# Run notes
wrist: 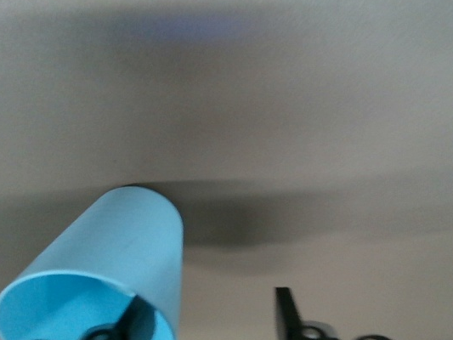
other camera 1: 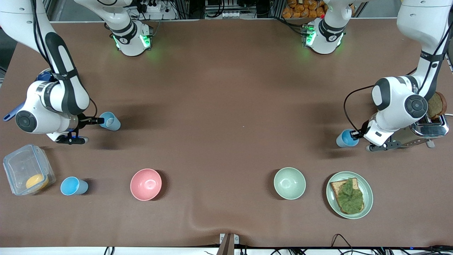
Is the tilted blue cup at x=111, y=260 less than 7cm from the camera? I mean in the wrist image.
No.
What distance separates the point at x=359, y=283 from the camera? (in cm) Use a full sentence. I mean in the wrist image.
The scene depth at the point at x=359, y=283 is 22.6cm.
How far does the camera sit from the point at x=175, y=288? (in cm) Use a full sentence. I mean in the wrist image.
The estimated depth of the point at x=175, y=288 from the camera is 15.3cm.
